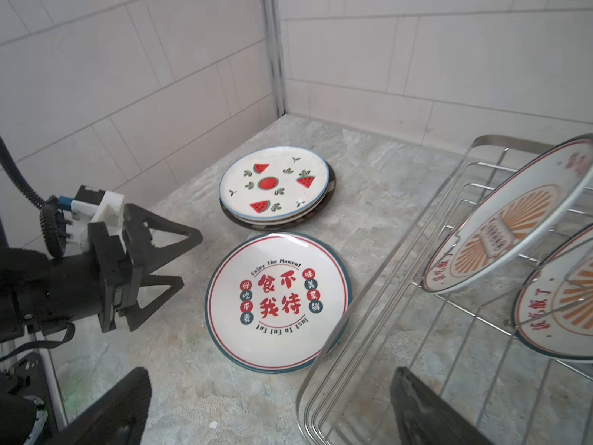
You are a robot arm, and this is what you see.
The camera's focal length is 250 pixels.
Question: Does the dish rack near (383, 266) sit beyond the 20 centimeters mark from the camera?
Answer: yes

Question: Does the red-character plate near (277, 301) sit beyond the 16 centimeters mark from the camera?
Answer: yes

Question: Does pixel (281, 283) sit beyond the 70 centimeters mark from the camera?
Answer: no

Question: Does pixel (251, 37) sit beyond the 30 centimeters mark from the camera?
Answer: yes

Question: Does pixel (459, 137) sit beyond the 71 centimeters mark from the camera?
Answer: no

